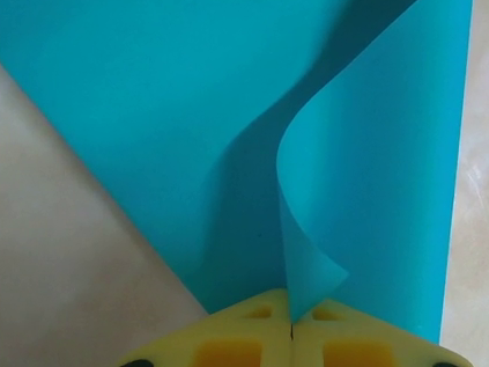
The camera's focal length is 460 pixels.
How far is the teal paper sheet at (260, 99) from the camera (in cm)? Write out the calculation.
Physical span ~ 9.2 cm
Endpoints: (17, 82), (460, 114)
Span in the image = sqrt((460 - 17)**2 + (114 - 82)**2) = 444 px
Depth = focal length * physical span / span in the image = 460 * 9.2 / 444 = 9.5 cm
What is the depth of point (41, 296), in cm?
8.1
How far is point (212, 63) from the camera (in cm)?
8.9
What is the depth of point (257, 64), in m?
0.091
